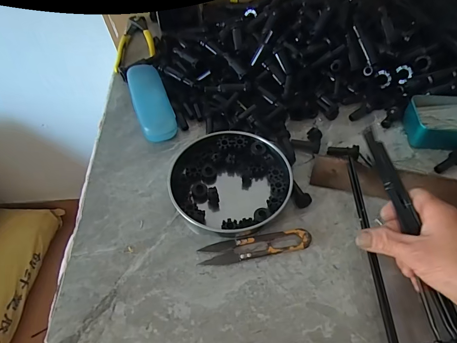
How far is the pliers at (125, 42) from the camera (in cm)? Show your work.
Opposite edges: (143, 16), (114, 72)
Actual size parallel to the image plane ≈ 11.2 cm
Apparent size = √((143 − 114)² + (72 − 16)²) = 63 px
Focal length ≈ 330 px
Depth = focal length × actual size ÷ apparent size = 330 × 11.2 ÷ 63 = 58.7 cm
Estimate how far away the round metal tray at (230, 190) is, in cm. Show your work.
Opposite edges: (167, 182), (293, 182)
Actual size parallel to the image plane ≈ 15.0 cm
Apparent size = 293 − 167 = 126 px
Depth = focal length × actual size ÷ apparent size = 330 × 15.0 ÷ 126 = 39.3 cm
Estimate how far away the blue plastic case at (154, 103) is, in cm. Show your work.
Opposite edges: (137, 65), (166, 140)
Actual size parallel to the image plane ≈ 11.8 cm
Apparent size = √((166 − 137)² + (140 − 65)²) = 80 px
Depth = focal length × actual size ÷ apparent size = 330 × 11.8 ÷ 80 = 48.7 cm
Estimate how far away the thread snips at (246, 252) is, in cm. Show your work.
Opposite edges: (198, 263), (311, 240)
Actual size parallel to the image plane ≈ 12.2 cm
Apparent size = √((311 − 198)² + (263 − 240)²) = 115 px
Depth = focal length × actual size ÷ apparent size = 330 × 12.2 ÷ 115 = 35.0 cm
